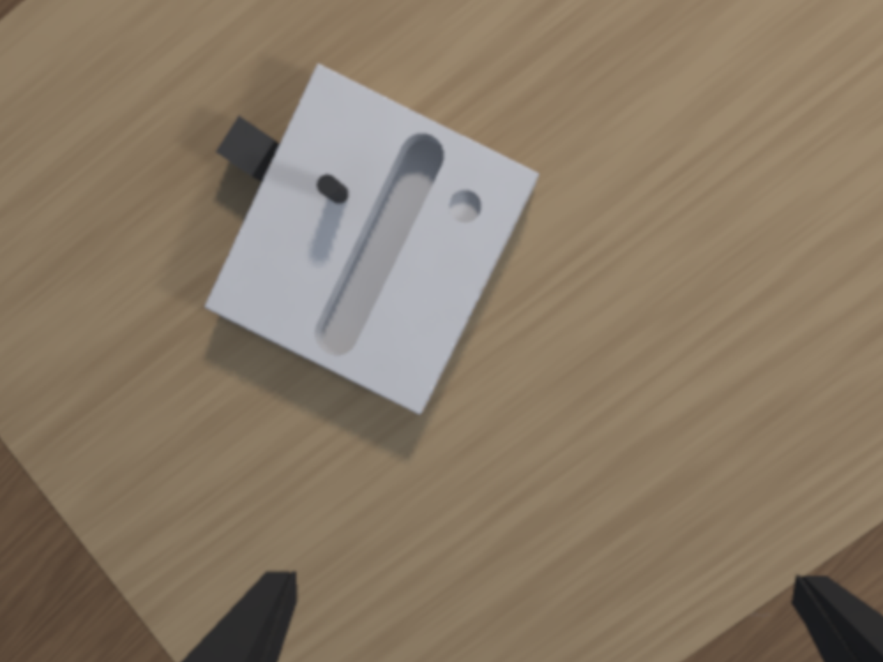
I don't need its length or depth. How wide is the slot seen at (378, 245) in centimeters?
1.9
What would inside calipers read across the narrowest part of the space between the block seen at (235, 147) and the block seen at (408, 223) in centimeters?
0.4
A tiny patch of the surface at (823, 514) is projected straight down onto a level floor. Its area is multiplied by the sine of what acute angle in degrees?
90
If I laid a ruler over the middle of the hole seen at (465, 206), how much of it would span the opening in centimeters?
1.4
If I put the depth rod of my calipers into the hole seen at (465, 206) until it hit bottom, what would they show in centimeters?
0.5
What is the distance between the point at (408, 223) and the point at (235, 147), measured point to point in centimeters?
8.2
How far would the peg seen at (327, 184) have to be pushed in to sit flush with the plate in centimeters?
2.5
